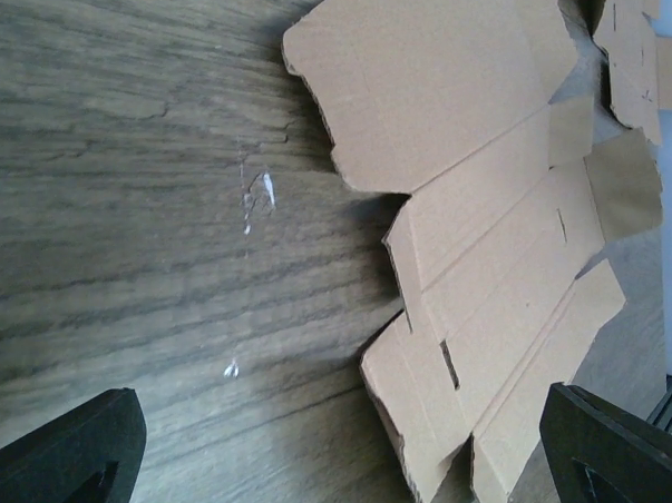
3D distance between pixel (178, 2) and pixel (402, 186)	11.4 cm.
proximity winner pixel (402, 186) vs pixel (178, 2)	Pixel (178, 2).
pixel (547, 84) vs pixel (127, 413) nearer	Pixel (127, 413).
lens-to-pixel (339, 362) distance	17.7 cm.
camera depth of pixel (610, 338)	41.5 cm.
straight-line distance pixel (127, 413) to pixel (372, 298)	11.9 cm.
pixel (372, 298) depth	19.1 cm.
